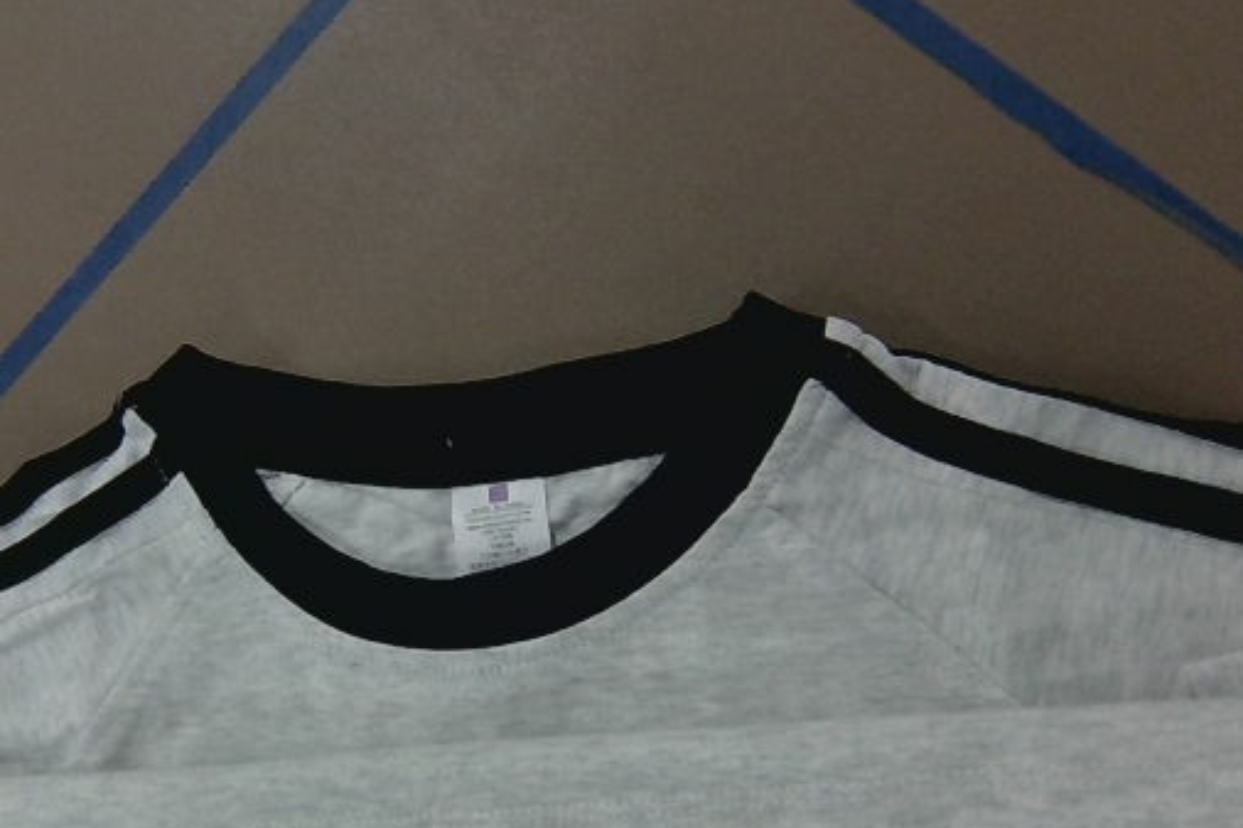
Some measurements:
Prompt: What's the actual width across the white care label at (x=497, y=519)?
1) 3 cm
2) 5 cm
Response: 1

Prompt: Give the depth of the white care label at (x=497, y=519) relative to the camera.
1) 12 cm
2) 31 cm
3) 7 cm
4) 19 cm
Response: 2

